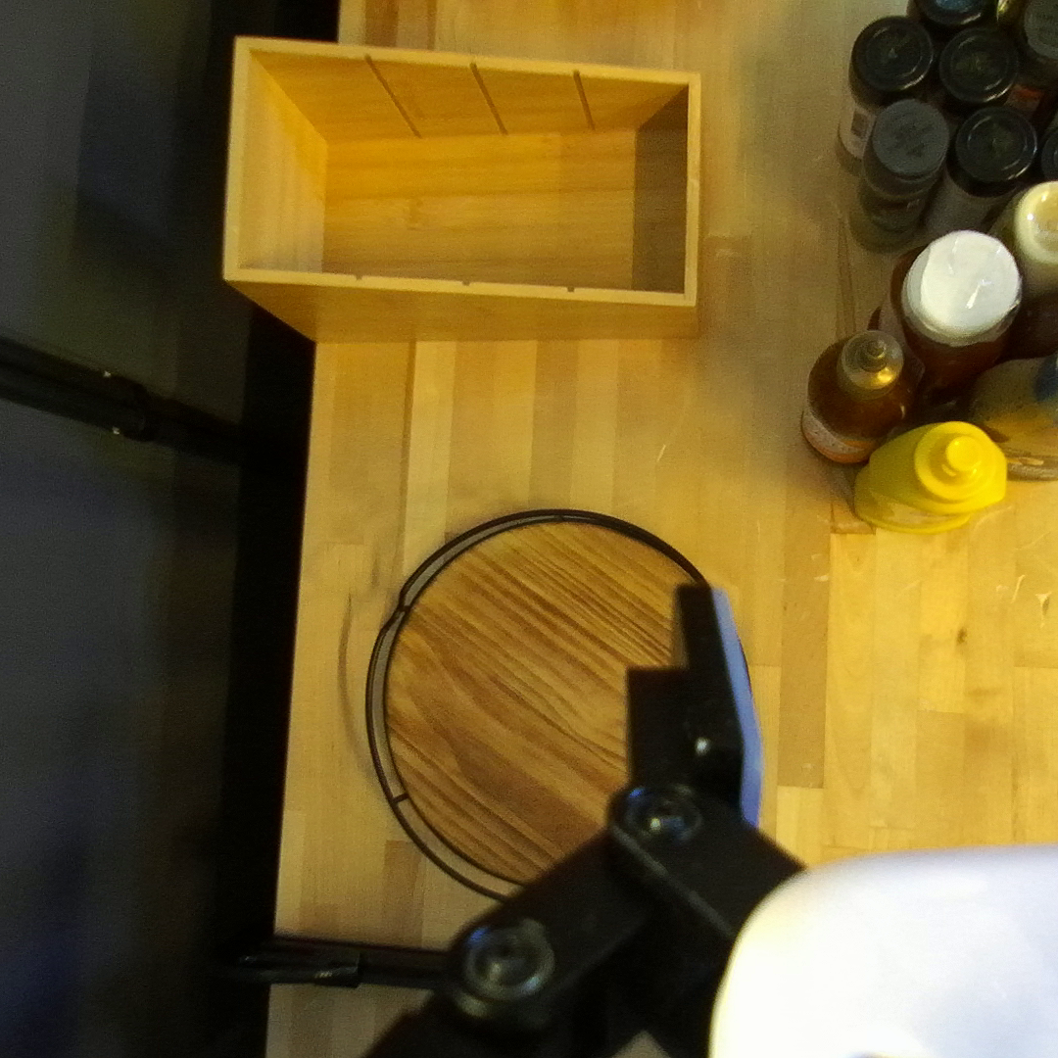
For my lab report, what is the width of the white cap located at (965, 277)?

5.8 centimeters

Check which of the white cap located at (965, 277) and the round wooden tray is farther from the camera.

The round wooden tray

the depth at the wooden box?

70.1 centimeters

